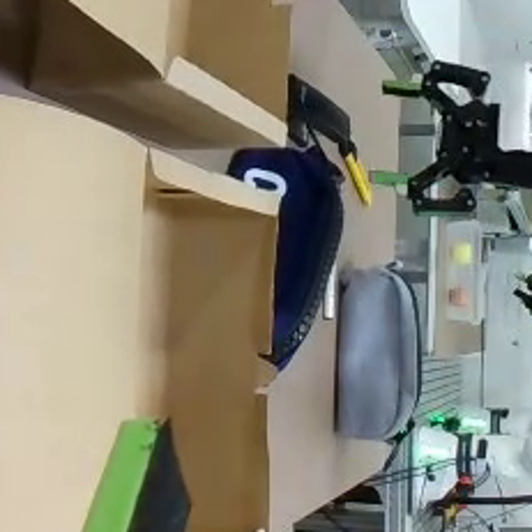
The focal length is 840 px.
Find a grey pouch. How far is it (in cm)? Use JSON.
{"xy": [378, 371], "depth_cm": 99.2}
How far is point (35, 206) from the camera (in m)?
0.314
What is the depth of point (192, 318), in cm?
58.6
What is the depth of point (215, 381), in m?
0.575
